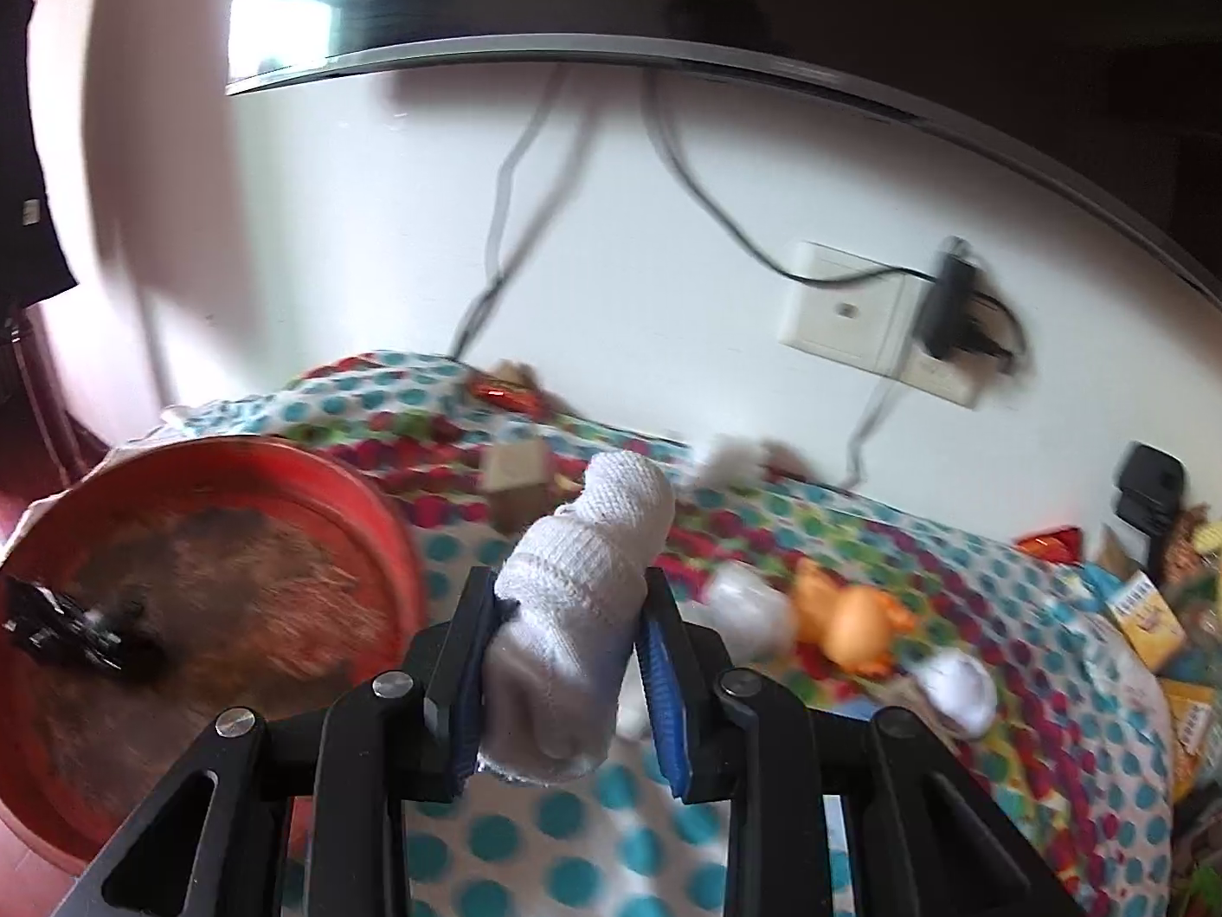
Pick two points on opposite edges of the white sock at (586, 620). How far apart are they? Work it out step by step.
Actual size ≈ 3.0 cm
Edge pixels: (497, 595), (635, 634)
Size in pixels = √((635 - 497)² + (634 - 595)²) = 143 px
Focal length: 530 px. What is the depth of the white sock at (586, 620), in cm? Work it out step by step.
Depth = focal length × actual size / size in pixels = 530 × 3.0 / 143 = 11.1 cm
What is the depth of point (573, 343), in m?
0.471
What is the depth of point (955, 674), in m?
0.227
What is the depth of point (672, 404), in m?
0.465
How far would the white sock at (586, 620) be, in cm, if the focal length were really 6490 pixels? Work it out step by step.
Depth = focal length × actual size / size in pixels = 6490 × 3.0 / 143 = 136.2 cm
